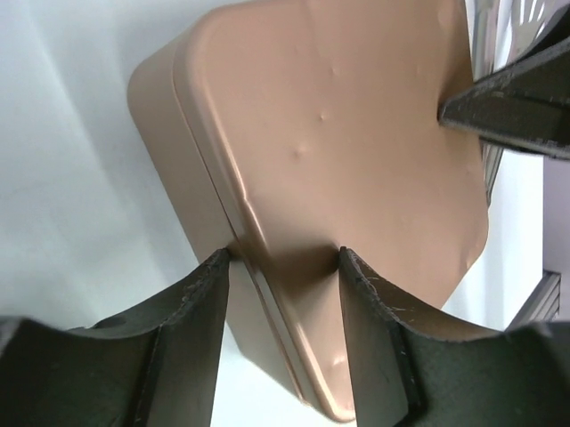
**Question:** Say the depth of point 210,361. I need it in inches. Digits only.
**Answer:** 4.2

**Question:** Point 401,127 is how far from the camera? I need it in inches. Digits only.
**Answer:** 6.7

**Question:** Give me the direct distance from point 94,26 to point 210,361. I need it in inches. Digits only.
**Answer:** 5.4

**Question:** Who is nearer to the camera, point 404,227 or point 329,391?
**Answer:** point 329,391

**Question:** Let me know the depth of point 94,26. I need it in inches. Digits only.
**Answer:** 5.5

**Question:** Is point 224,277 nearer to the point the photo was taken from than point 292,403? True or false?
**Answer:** True

